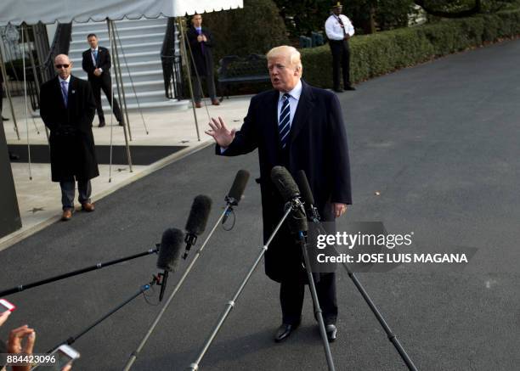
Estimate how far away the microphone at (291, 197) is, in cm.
419.5
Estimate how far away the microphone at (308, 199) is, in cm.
446.1
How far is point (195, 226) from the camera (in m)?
4.410
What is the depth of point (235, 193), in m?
4.879
